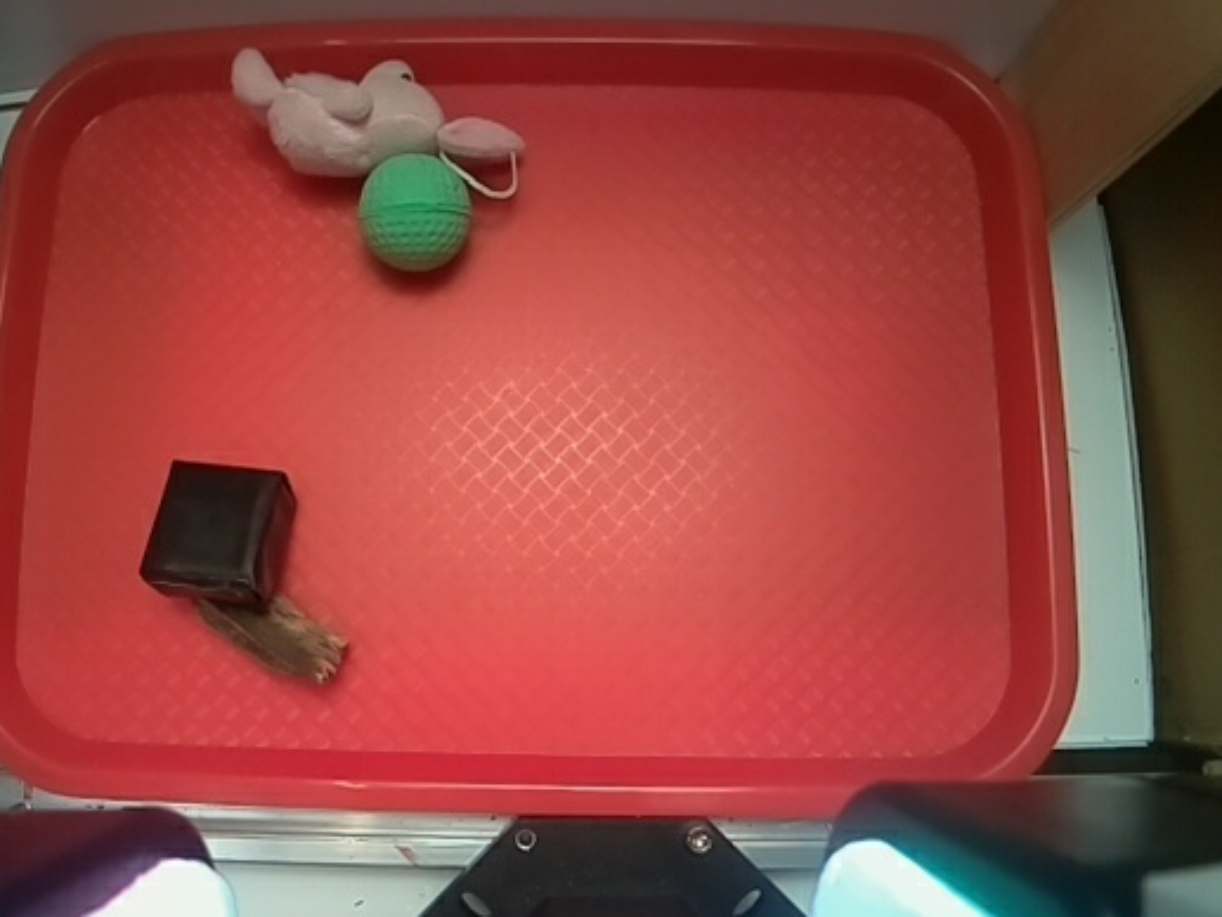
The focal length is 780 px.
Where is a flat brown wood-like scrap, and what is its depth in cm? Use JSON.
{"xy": [282, 632], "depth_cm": 28.5}
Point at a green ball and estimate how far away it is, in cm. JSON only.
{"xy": [417, 211], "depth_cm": 28.9}
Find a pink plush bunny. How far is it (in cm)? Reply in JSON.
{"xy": [353, 112], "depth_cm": 29.0}
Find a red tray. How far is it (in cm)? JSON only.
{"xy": [1012, 471], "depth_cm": 29.3}
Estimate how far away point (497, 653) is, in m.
0.294
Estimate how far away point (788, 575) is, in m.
0.294
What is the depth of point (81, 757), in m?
0.285
